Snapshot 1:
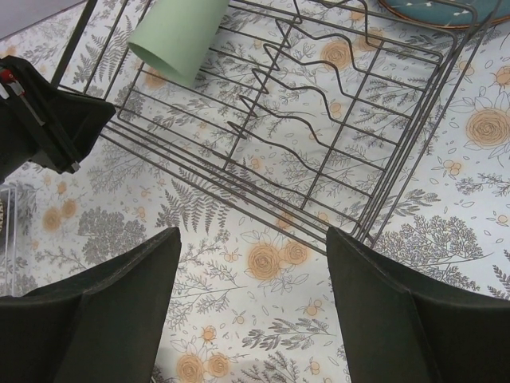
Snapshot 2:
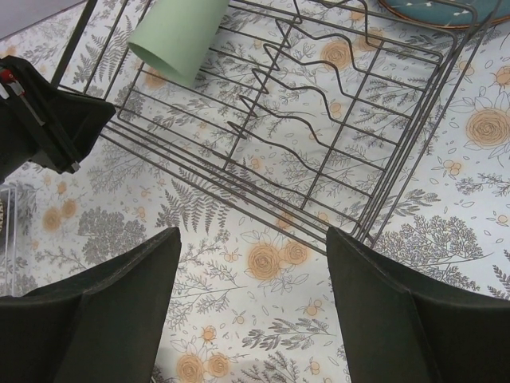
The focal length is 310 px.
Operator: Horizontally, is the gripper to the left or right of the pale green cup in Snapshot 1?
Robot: Right.
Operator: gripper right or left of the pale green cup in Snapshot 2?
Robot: Right.
